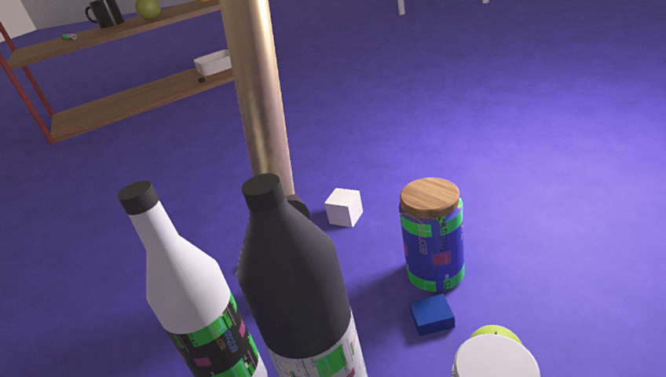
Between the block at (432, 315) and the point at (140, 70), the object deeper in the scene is the point at (140, 70).
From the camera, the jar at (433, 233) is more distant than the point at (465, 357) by 0.17m.
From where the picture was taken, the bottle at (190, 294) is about 0.41m away.
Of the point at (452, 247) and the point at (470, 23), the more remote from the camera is the point at (470, 23).
